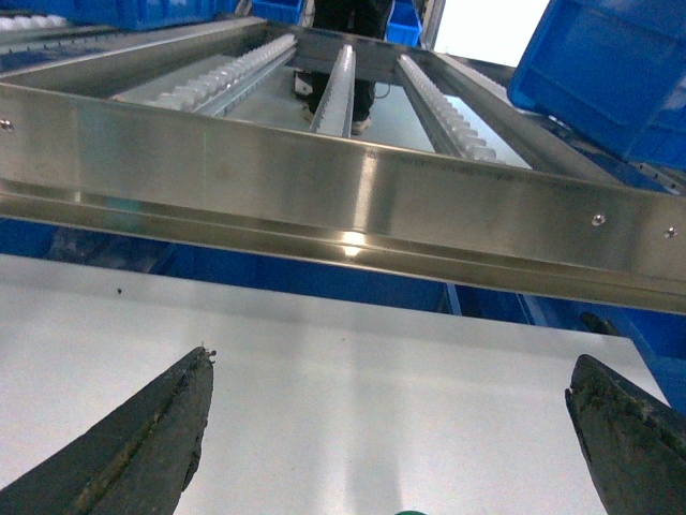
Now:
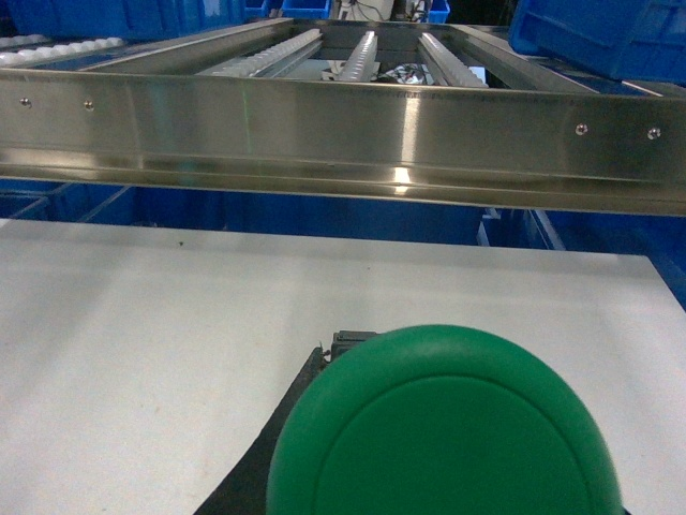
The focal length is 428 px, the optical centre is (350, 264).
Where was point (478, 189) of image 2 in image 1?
[476, 267]
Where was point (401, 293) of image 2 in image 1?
[379, 375]
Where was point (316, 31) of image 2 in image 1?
[291, 37]
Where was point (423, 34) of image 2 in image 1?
[402, 57]
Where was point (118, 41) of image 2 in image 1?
[61, 21]
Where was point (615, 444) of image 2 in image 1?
out of view
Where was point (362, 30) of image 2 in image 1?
[339, 43]
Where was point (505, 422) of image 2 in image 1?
out of view
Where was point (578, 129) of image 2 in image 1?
[594, 219]
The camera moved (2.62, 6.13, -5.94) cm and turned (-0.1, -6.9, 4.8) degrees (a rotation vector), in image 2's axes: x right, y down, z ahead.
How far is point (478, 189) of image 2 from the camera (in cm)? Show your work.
In image 1: (476, 267)
Lens distortion: small
Corrected for the turn = (476, 267) rotated by (0.1, 6.9, -4.8) degrees = (534, 253)
Parallax in y = 253 - 189 = 64 px
Pixels from centre = 253 - 264 = -11 px
Depth = (focal length × move down - pixels from centre × move ahead) / parallax = (428 × 6.13 - (-11) × (-5.94)) / 64 = (2623.64 - 65.34) / 64 = 2558.3 / 64 = 40.0 cm
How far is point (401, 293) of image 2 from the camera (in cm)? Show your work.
In image 1: (379, 375)
Lens distortion: small
Corrected for the turn = (379, 375) rotated by (0.1, 6.9, -4.8) degrees = (441, 371)
Parallax in y = 371 - 293 = 78 px
Pixels from centre = 371 - 264 = 107 px
Depth = (focal length × move down - pixels from centre × move ahead) / parallax = (428 × 6.13 - 107 × (-5.94)) / 78 = (2623.64 - (-635.58)) / 78 = 3259.22 / 78 = 41.8 cm
